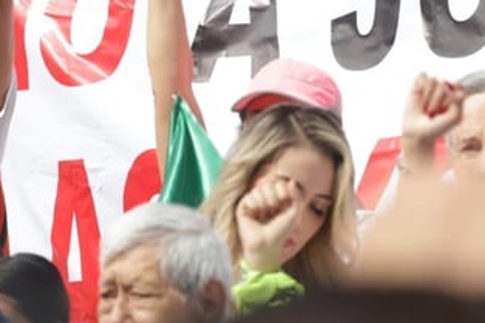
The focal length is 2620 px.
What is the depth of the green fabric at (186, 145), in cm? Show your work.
Edges: (181, 97), (165, 202)
Physical size ≈ 21.4 cm
Size in pixels = √((181 - 165)² + (202 - 97)²) = 106 px
Depth = focal length · physical size / size in pixels = 2620 · 21.4 / 106 = 528.9 cm
